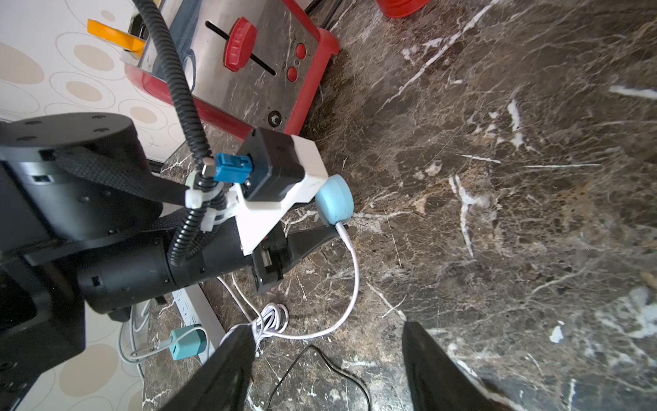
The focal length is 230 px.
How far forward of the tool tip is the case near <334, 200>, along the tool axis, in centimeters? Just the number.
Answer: 12.9
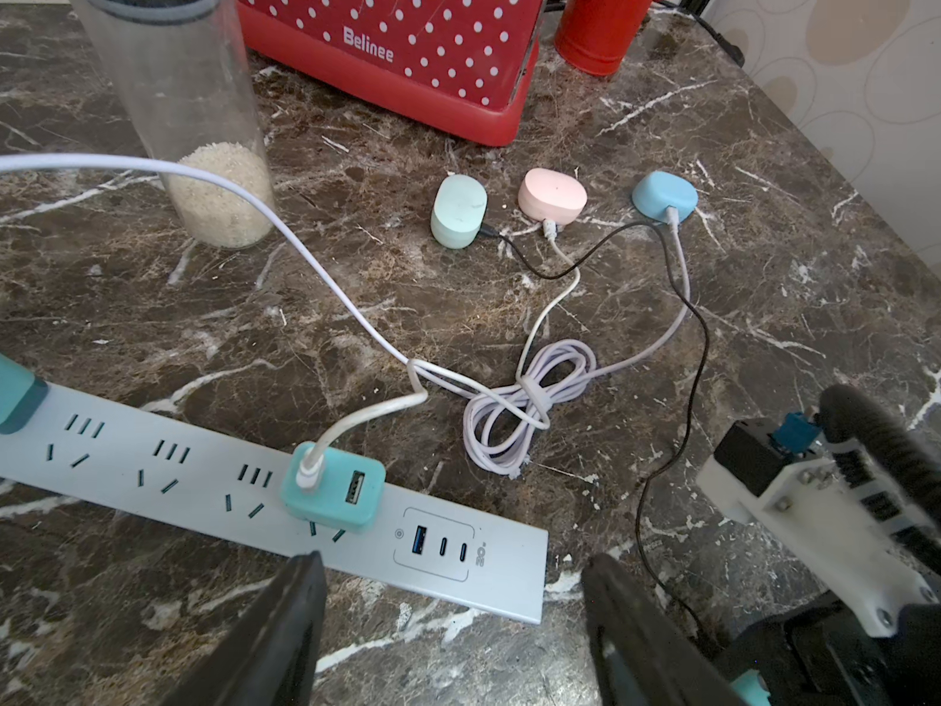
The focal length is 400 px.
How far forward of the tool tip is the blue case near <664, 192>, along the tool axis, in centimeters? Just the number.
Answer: 34.1
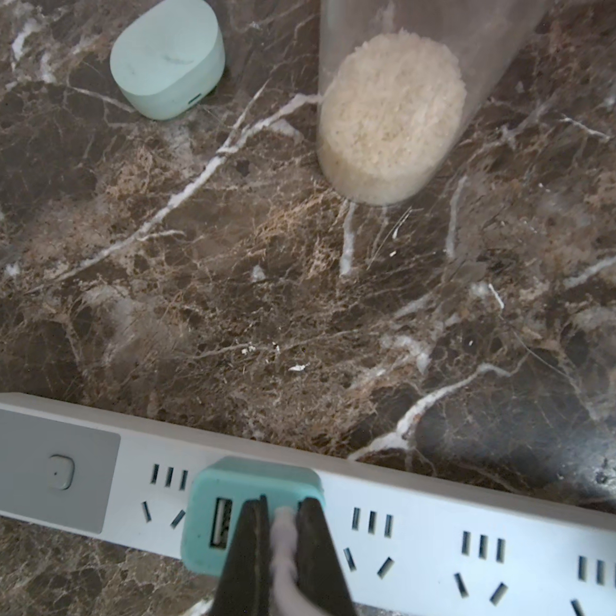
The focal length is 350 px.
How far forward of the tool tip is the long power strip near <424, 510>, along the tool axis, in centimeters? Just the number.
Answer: 2.9
